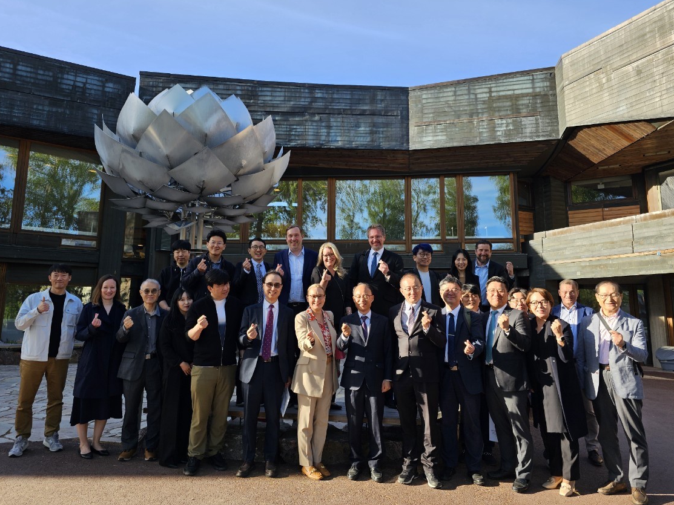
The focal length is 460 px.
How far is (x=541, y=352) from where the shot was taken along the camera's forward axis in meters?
3.92

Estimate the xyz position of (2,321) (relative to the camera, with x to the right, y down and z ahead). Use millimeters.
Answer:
(-9567, 1972, 13266)

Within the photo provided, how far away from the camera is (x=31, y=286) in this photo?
1377 cm

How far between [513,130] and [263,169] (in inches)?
367

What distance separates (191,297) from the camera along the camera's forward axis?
14.7 feet

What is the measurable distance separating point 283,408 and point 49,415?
2410mm

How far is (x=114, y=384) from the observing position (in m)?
4.55

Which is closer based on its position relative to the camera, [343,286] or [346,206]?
[343,286]

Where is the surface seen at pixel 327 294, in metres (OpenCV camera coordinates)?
(-0.10, 0.44, 4.78)

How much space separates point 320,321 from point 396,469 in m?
1.51

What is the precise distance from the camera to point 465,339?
409 cm

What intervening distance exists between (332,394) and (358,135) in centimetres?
1046

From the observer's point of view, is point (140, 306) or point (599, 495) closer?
point (599, 495)

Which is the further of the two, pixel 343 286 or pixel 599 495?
pixel 343 286

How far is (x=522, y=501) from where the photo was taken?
354 centimetres

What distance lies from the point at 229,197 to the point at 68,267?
1995 mm

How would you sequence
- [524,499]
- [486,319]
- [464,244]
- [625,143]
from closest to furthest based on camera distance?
1. [524,499]
2. [486,319]
3. [625,143]
4. [464,244]

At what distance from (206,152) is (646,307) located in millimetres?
13857

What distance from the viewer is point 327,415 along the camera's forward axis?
4.14m

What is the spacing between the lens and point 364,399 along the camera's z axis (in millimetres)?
4061

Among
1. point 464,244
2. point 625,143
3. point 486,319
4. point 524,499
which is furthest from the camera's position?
point 464,244

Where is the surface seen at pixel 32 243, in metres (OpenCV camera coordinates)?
(-9.04, -0.27, 13.71)

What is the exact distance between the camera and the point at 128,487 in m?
3.73
